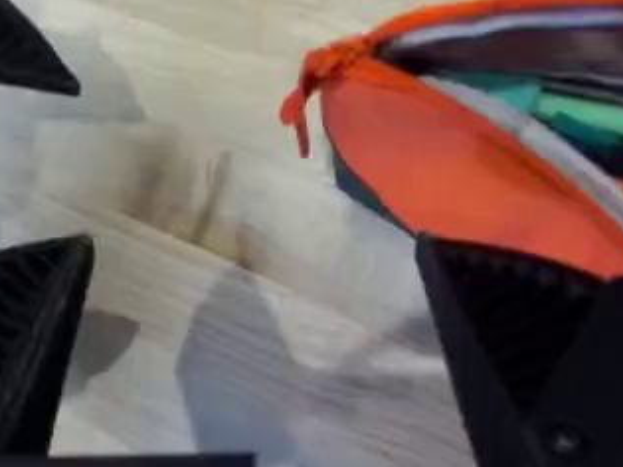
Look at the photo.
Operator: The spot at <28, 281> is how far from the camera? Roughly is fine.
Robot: About 15 cm.
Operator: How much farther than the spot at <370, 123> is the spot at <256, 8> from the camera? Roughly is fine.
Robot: About 9 cm.
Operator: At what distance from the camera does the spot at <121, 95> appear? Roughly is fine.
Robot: About 34 cm.
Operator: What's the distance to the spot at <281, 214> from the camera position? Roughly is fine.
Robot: About 32 cm.
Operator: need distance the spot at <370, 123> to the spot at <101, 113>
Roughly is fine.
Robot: About 16 cm.
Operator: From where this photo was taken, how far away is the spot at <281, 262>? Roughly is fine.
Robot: About 31 cm.
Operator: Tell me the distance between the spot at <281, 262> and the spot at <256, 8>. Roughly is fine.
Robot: About 12 cm.
